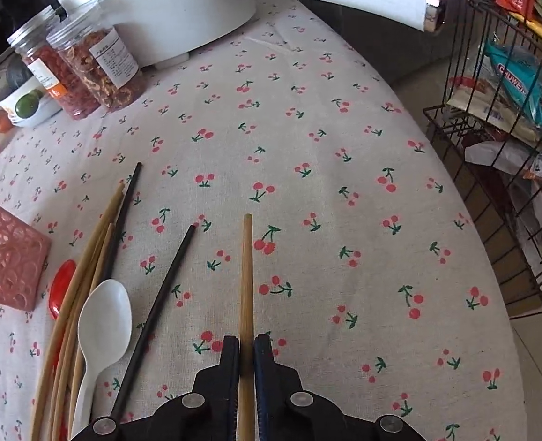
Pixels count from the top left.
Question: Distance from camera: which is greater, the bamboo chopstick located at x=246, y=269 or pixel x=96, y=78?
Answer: pixel x=96, y=78

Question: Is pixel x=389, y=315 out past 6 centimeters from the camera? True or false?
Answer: true

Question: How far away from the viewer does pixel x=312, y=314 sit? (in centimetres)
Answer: 14.0 centimeters

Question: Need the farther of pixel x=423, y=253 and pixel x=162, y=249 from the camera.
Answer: pixel x=162, y=249

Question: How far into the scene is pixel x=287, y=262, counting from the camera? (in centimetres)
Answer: 15.7 centimeters

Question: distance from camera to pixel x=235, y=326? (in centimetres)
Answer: 14.3 centimeters

